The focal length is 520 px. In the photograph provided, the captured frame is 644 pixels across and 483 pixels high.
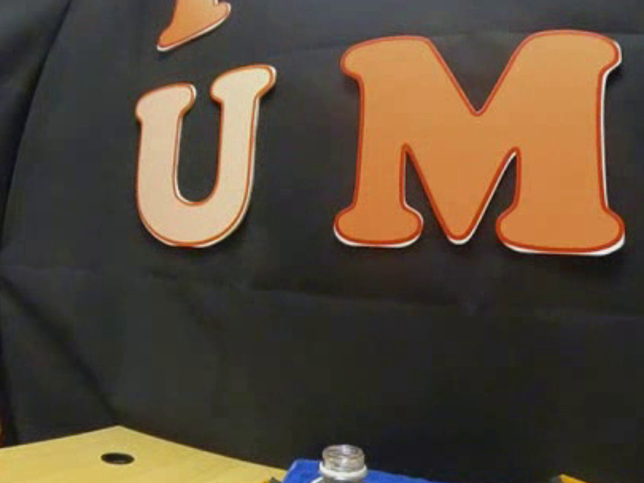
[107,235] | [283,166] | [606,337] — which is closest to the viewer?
[606,337]

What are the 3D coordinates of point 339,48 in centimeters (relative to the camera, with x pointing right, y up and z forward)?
(1.5, 29.7, 64.7)

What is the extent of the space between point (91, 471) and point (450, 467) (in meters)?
0.48

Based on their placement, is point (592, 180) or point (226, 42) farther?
point (226, 42)

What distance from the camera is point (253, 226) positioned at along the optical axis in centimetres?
66.9

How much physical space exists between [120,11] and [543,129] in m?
0.91

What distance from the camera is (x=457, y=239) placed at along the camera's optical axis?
534 millimetres

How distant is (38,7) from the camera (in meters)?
0.97

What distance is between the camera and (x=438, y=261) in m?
0.55

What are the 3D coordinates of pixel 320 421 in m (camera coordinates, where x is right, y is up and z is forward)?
(-0.008, -0.258, 0.609)

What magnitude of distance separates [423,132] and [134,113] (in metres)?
0.53

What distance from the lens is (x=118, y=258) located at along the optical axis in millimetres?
782

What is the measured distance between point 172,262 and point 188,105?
0.28m

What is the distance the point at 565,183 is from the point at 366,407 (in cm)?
37.2

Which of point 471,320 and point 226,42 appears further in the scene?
point 226,42

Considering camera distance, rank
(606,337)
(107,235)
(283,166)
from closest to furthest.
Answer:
(606,337), (283,166), (107,235)

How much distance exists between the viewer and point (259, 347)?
0.65 meters

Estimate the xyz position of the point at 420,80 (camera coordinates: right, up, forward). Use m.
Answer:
(0.112, 0.222, 0.577)

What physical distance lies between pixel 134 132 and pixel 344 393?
585mm

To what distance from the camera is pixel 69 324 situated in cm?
82.6

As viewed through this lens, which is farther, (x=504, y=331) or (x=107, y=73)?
(x=107, y=73)

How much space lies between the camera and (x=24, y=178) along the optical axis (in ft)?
3.12

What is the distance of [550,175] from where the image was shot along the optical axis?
1.613ft
